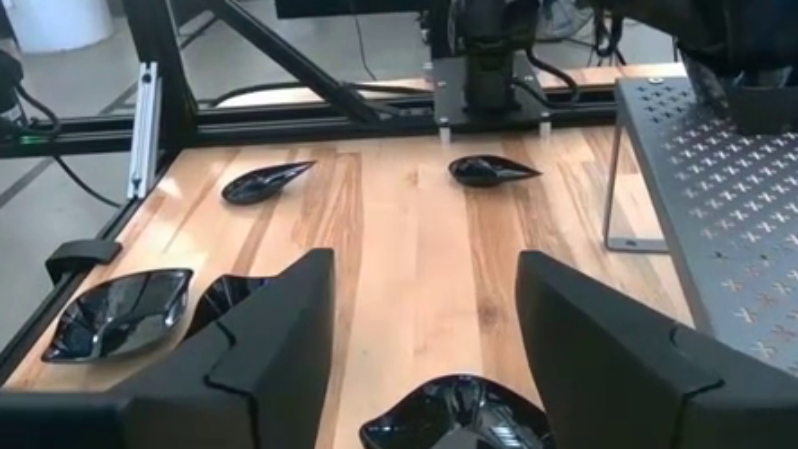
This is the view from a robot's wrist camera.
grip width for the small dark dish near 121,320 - 9.0 cm
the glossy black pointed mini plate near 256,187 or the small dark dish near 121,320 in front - the small dark dish
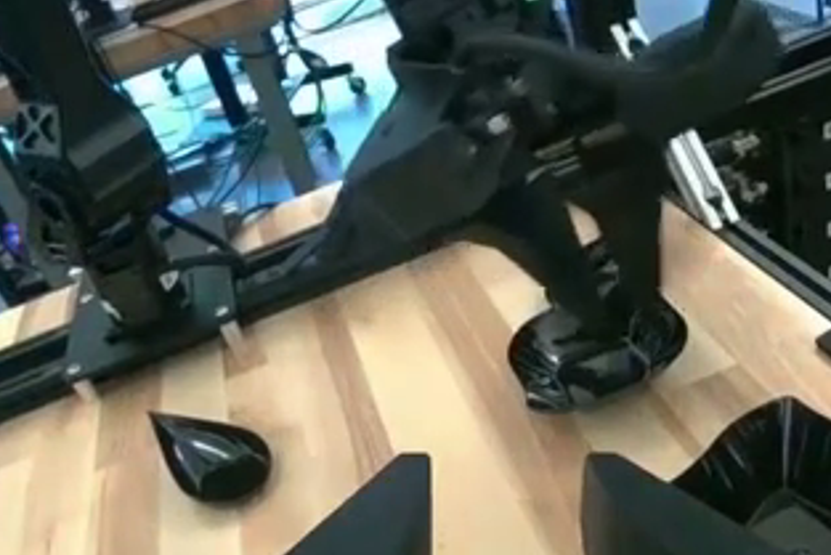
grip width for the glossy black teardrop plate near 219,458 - 4.5 cm
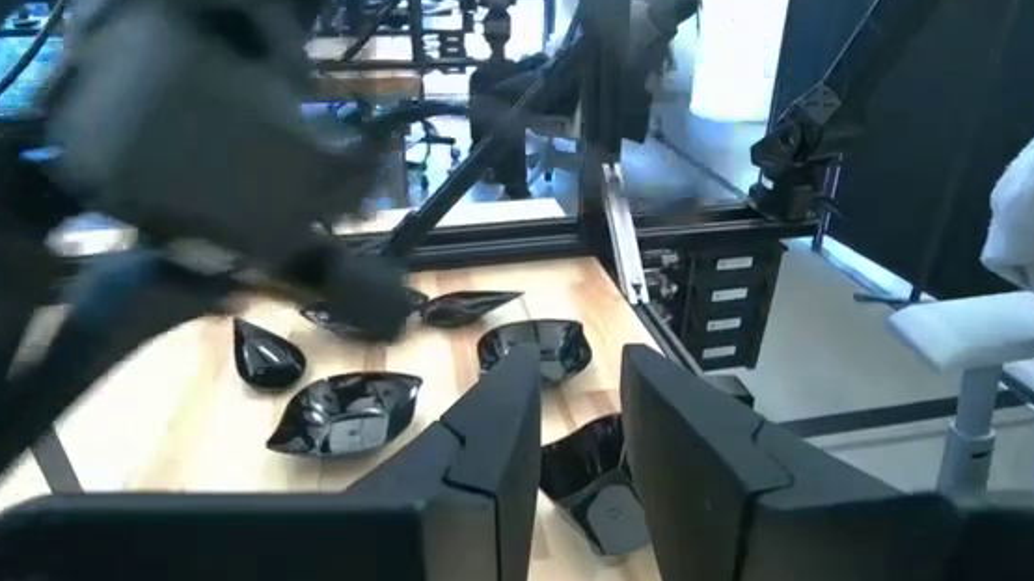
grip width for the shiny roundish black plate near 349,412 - 8.7 cm
